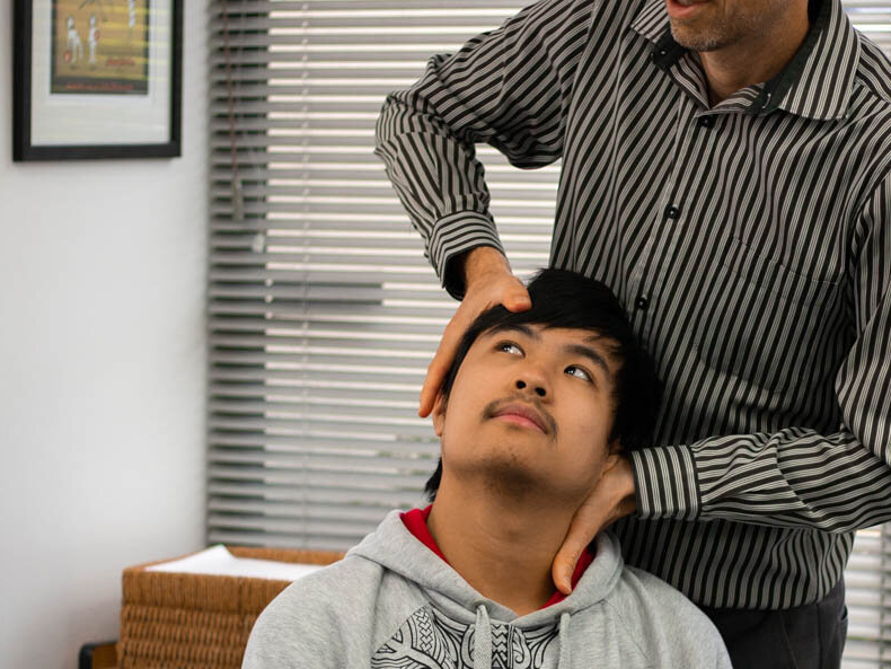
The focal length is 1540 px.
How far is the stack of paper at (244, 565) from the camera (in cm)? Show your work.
Opposite edges: (161, 562), (312, 573)
Real span ~ 25.7 cm
Apparent span = sqrt((312 - 161)**2 + (573 - 562)**2) = 151 px
Distance = focal length * real span / apparent span = 1540 * 25.7 / 151 = 262.1 cm
